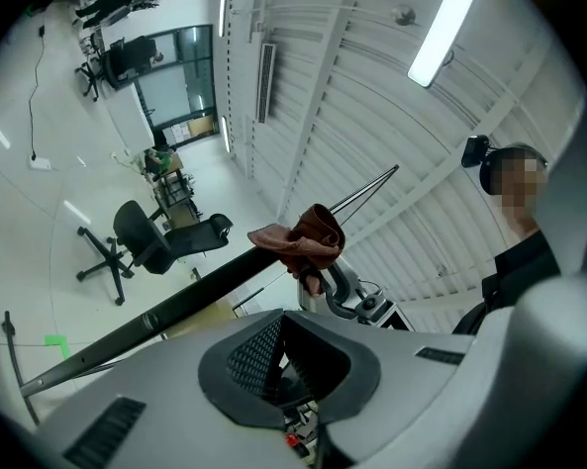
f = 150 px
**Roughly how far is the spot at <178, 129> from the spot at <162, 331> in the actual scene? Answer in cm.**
around 554 centimeters

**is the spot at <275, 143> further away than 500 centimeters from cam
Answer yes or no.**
no

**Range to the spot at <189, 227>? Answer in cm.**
around 115 centimeters

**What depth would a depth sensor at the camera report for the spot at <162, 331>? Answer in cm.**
around 14 centimeters

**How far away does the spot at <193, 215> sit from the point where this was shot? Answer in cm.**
around 333 centimeters

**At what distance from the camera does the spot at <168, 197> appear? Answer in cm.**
around 340 centimeters

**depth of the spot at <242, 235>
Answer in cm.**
around 384 centimeters

